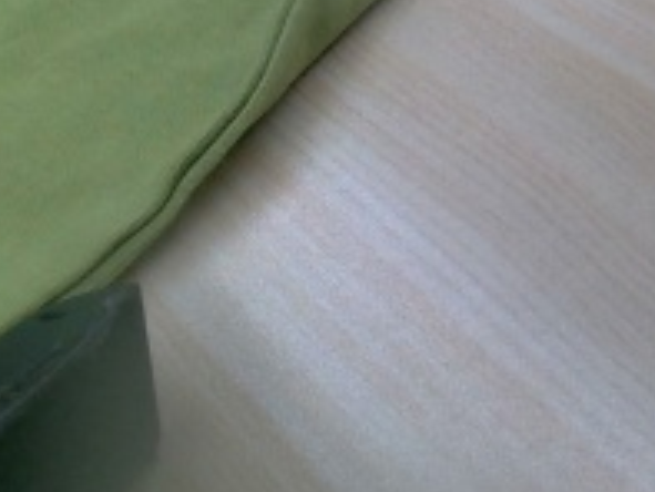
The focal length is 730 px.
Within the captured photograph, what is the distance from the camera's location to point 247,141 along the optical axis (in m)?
0.12

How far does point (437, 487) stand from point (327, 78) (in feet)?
0.24

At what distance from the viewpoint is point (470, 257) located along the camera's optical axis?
108 millimetres

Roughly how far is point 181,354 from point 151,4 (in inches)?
2.66

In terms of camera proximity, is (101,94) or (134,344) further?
(101,94)

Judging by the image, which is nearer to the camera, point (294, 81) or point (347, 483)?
point (347, 483)

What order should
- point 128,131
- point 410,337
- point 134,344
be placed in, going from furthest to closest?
point 128,131, point 410,337, point 134,344

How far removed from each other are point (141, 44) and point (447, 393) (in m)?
0.08

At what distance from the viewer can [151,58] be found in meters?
0.13

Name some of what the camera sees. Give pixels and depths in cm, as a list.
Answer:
- hem (237, 114): 12.2 cm

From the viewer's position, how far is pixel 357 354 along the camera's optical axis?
10.3 cm

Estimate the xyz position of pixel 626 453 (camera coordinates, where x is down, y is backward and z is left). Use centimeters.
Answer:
(2.8, -9.1, -4.0)

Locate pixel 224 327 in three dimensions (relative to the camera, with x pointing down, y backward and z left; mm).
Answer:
(12, -108, 15)

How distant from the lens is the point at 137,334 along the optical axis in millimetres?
84

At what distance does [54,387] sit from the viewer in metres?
0.07

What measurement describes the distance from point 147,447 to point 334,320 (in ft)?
0.10

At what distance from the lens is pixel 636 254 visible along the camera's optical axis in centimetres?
10.5

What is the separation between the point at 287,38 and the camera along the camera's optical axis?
0.13 metres
